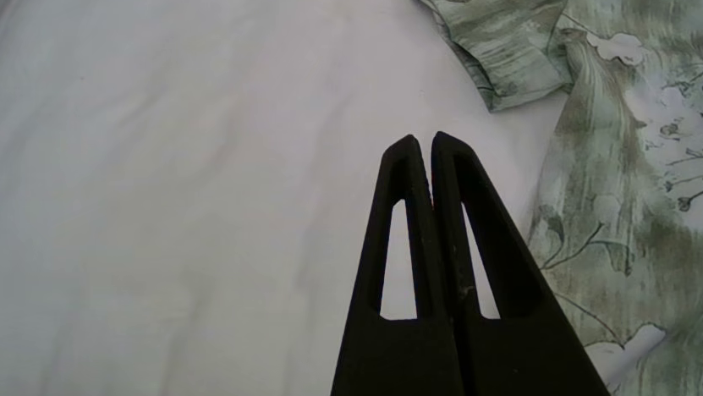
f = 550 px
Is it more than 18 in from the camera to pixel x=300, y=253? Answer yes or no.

no

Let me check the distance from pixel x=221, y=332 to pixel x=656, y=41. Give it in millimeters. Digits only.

337

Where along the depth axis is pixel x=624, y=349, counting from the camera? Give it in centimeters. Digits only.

26.4

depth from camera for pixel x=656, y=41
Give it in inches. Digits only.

14.2

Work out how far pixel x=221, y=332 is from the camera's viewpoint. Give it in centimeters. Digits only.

30.5

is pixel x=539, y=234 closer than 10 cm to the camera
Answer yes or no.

no

